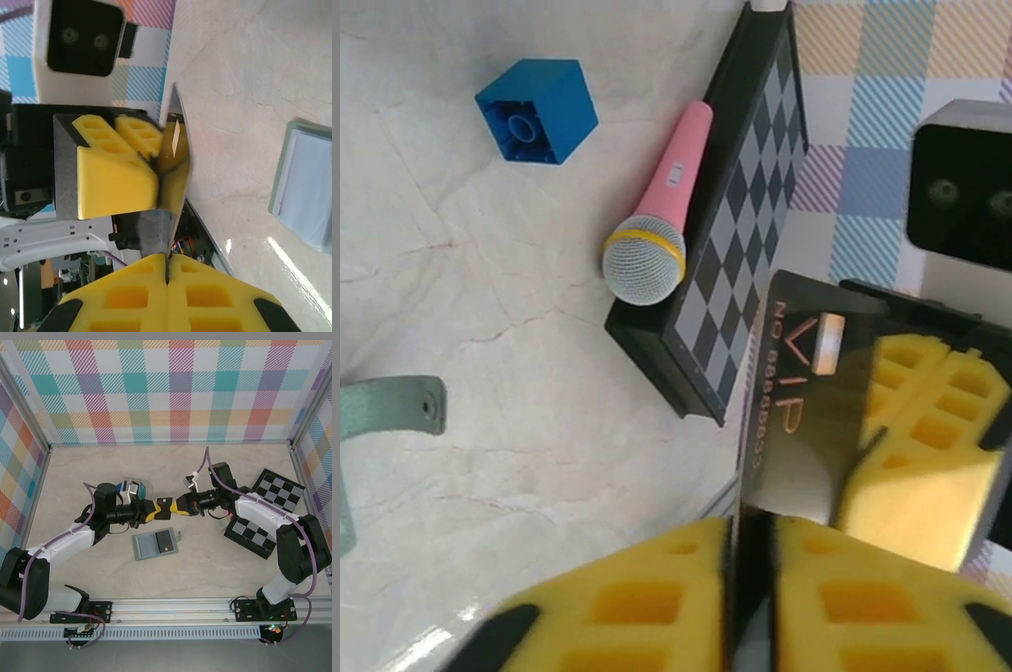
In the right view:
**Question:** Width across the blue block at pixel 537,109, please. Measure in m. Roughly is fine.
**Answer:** That'd be about 0.05 metres.

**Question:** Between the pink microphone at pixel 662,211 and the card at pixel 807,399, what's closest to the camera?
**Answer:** The card, I think.

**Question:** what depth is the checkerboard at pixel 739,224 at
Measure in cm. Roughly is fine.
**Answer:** The camera is 47 centimetres from the checkerboard at pixel 739,224.

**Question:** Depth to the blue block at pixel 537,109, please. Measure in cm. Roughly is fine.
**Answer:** 23 centimetres or so.

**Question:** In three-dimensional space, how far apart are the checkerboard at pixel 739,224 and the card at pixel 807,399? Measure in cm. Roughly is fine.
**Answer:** I get 39 centimetres.

